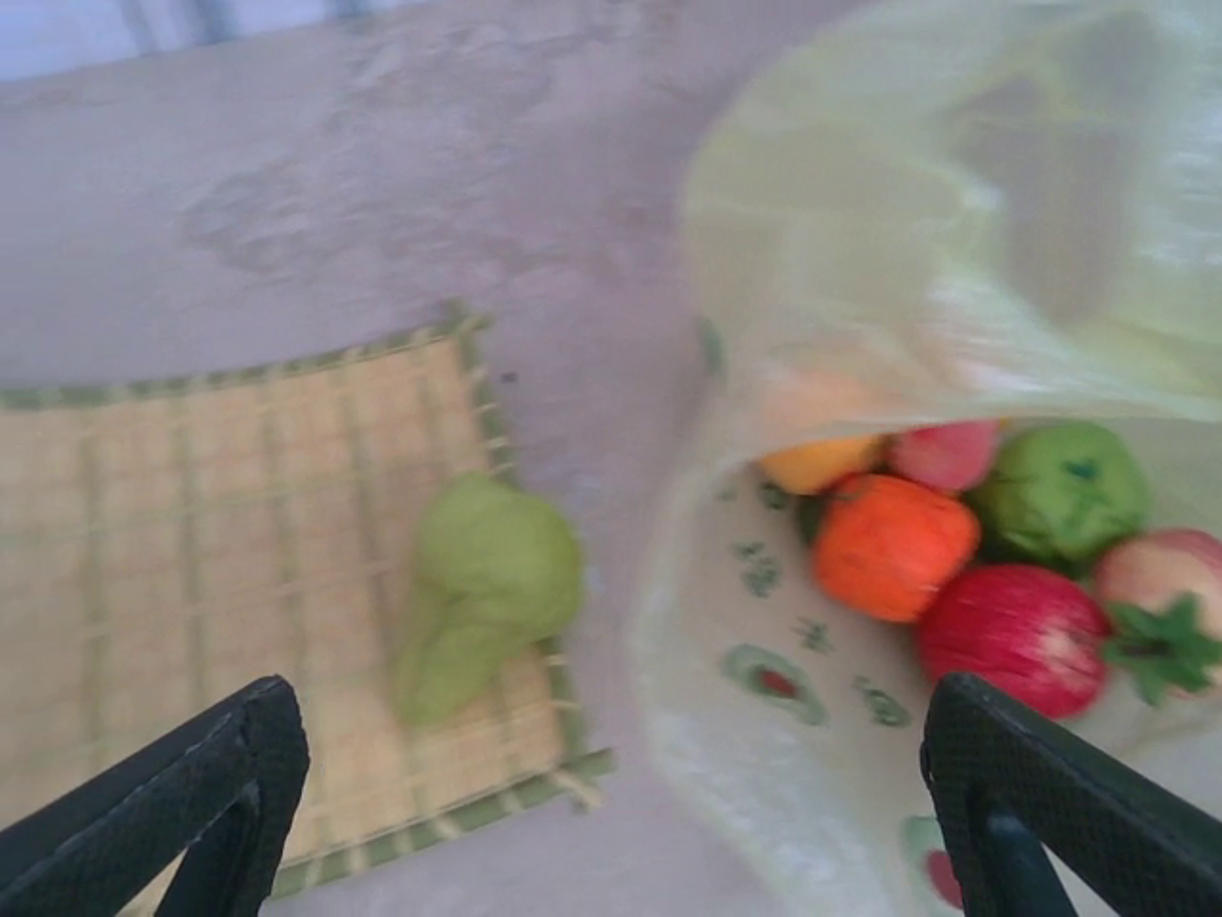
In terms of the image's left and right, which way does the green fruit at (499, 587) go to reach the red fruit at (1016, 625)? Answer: Right.
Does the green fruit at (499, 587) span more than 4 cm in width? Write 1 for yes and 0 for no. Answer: 1
